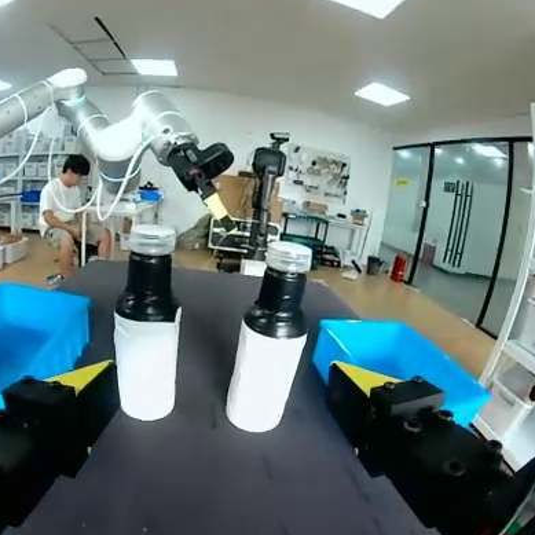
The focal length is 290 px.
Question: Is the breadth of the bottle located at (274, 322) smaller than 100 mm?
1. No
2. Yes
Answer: 2.

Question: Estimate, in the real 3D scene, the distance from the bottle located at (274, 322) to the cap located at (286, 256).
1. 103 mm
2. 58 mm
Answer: 2.

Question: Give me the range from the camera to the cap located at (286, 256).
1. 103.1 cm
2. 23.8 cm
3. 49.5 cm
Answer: 2.

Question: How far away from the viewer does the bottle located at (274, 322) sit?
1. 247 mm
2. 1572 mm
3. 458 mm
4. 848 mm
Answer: 1.

